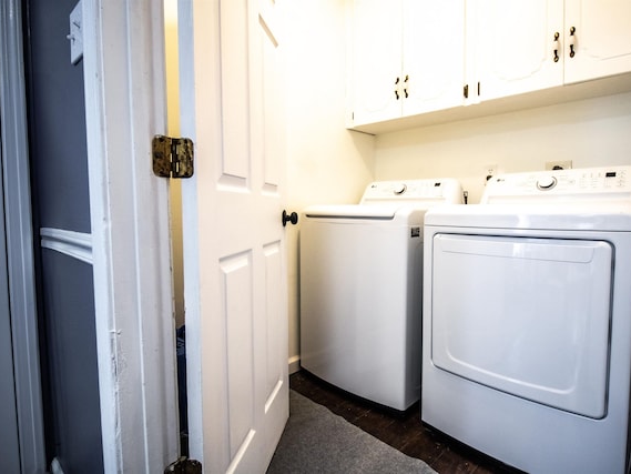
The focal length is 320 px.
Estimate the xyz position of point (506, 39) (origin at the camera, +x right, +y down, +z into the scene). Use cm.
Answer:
(92, -95, 148)

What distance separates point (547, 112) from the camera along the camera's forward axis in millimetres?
1650

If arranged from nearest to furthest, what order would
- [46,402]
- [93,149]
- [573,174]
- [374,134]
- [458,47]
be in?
[93,149] < [46,402] < [573,174] < [458,47] < [374,134]

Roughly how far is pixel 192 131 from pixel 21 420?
112cm

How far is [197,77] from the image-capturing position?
0.71 meters

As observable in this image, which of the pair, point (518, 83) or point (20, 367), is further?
point (518, 83)

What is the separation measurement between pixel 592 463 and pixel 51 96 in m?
1.93

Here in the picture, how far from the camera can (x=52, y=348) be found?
3.46ft

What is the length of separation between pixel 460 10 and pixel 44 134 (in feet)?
6.21

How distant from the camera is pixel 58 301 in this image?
98 centimetres

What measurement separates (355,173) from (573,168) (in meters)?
1.24

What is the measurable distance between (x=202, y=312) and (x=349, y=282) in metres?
0.95

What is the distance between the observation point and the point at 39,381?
3.50 ft

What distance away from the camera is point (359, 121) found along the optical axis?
2065 millimetres

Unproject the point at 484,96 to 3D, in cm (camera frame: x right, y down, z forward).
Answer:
(86, -72, 158)

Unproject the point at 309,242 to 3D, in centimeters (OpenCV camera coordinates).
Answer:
(-3, 3, 178)

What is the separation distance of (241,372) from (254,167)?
0.63m

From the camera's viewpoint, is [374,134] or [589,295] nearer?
[589,295]

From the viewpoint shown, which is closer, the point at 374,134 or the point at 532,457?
the point at 532,457

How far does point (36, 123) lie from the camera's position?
3.34 feet

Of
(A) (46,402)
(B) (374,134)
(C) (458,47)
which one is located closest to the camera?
(A) (46,402)

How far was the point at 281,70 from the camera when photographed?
4.30 ft

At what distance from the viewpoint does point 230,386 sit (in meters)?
0.86
